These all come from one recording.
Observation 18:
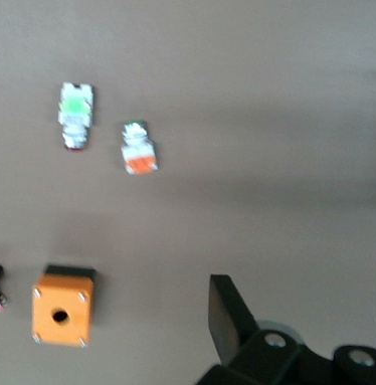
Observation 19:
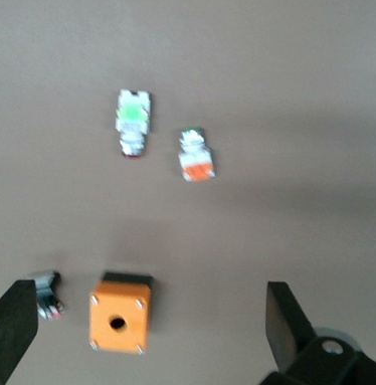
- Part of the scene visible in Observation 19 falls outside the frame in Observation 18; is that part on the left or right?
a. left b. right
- a
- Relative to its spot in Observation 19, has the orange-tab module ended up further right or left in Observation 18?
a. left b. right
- a
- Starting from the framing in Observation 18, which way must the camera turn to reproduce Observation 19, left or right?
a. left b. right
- a
